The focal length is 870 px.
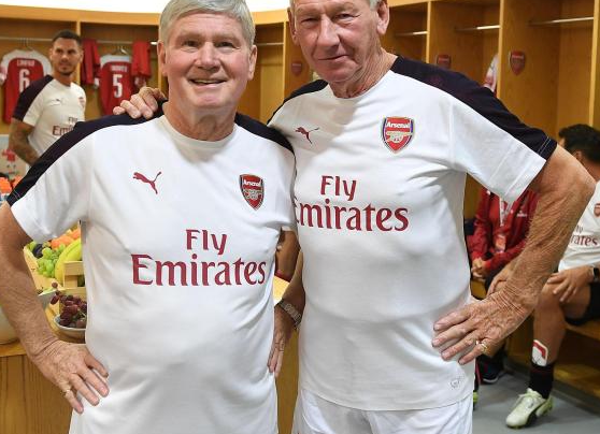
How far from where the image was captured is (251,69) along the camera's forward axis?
5.80 feet

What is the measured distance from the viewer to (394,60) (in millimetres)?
1951

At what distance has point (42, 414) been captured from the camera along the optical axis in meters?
2.13

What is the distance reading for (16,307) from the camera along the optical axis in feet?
5.88

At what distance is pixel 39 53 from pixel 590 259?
22.9 feet

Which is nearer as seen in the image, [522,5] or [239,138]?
[239,138]

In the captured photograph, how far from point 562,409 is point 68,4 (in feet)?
24.4

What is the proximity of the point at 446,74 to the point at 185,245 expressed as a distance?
688 mm

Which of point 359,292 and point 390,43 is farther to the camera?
point 390,43

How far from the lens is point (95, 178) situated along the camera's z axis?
5.58ft

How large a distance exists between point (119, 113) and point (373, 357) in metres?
0.75

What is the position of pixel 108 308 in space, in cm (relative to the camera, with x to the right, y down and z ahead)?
(-37, 18, 169)

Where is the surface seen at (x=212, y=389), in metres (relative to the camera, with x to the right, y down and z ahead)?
(-0.17, 0.34, 1.70)

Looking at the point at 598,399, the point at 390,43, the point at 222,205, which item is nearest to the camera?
the point at 222,205

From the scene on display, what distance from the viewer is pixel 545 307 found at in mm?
4321

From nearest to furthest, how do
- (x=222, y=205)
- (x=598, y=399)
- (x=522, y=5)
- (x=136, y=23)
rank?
1. (x=222, y=205)
2. (x=598, y=399)
3. (x=522, y=5)
4. (x=136, y=23)

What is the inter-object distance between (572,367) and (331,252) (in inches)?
131

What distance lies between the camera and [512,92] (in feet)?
18.7

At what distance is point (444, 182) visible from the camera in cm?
191

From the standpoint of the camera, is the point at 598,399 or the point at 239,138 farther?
the point at 598,399

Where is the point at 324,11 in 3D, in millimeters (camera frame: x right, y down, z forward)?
(50, -430, 1831)

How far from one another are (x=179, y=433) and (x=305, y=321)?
43cm

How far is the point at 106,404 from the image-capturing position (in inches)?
66.8
